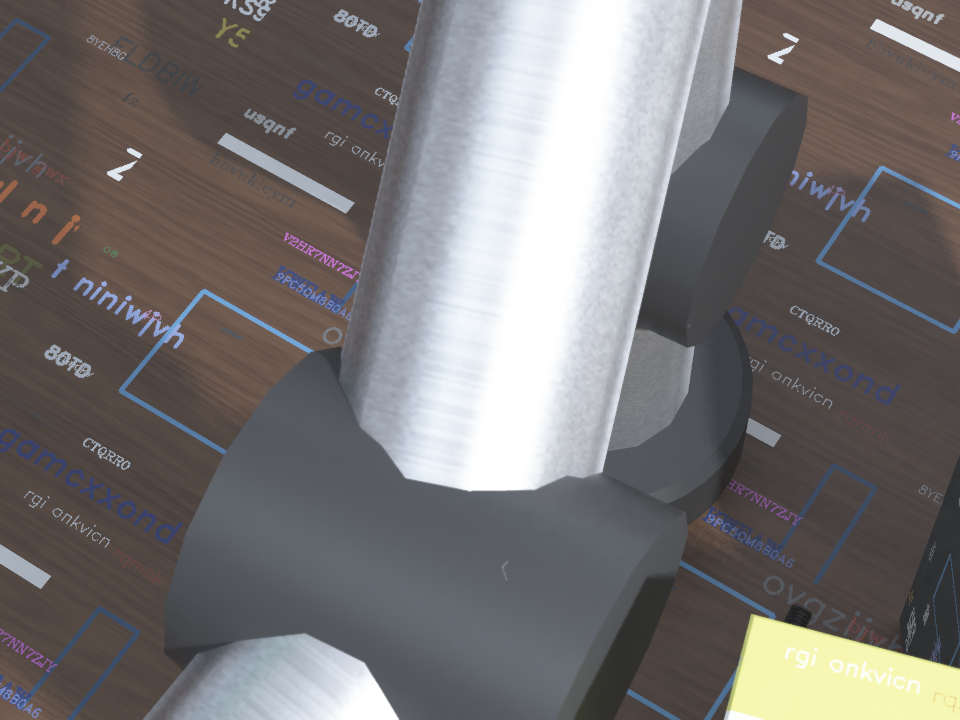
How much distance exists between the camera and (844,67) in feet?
2.979

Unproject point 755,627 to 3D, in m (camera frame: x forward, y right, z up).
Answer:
(0.460, 0.055, -0.053)

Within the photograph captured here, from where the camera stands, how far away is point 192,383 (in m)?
0.838

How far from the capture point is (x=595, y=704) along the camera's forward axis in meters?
0.509

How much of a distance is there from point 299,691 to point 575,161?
0.125 metres

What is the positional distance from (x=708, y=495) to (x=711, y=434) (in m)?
0.023

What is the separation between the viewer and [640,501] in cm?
50.2

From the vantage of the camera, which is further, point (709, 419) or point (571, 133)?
point (709, 419)

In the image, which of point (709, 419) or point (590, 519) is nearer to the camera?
point (590, 519)

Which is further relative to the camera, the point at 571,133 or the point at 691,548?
the point at 691,548

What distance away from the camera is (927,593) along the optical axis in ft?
2.420

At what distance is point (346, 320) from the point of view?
85.1cm

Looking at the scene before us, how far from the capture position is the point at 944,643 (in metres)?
0.710

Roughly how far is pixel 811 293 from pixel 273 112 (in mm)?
219

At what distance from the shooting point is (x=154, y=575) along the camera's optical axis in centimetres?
80.0

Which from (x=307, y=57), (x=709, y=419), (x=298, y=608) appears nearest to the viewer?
(x=298, y=608)

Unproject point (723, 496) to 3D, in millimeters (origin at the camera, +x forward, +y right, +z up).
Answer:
(814, 85, -48)

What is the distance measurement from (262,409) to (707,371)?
327 millimetres

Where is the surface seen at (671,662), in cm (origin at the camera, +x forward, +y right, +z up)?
(78.2, 6.5, -10.2)

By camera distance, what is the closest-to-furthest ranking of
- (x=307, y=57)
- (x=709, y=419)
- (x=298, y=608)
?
(x=298, y=608), (x=709, y=419), (x=307, y=57)

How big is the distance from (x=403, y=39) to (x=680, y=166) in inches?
11.53

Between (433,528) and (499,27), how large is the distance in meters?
0.106

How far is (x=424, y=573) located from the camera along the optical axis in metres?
0.479
